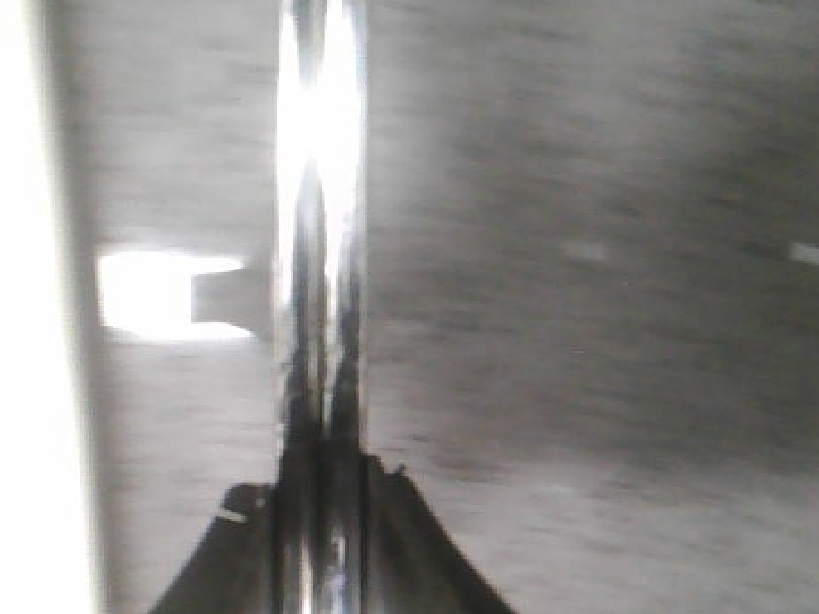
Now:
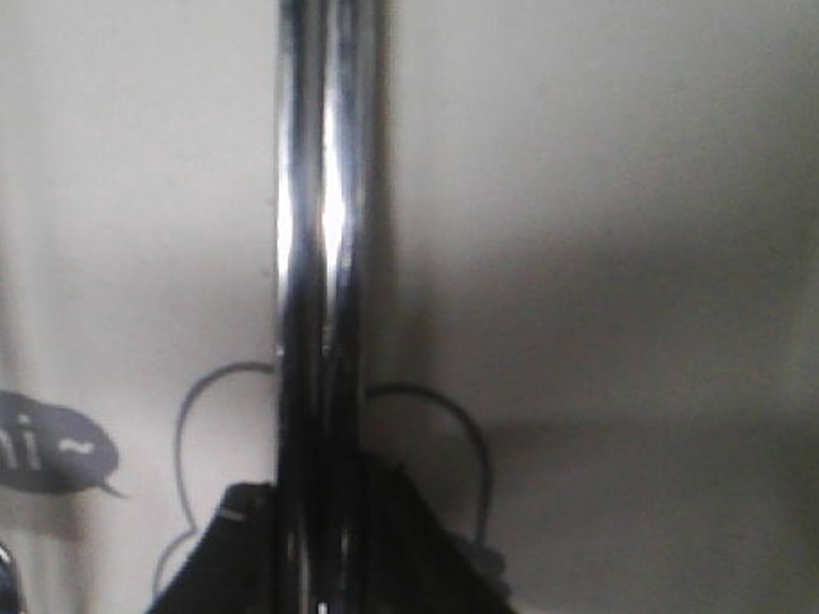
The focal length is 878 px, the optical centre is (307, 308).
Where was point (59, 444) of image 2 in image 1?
out of view
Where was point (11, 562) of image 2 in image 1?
out of view
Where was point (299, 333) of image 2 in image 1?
moved
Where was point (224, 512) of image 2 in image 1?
on the gripper
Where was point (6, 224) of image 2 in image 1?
out of view
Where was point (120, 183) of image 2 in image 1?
out of view
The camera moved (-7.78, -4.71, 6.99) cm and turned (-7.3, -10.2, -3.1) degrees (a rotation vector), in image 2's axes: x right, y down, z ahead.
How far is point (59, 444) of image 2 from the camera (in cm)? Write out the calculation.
Same point in image 1: out of view, so can't triangulate
Depth ≈ 14.3 cm
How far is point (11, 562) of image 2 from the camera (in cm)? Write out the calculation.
Same point in image 1: out of view, so can't triangulate
Depth ≈ 13.4 cm
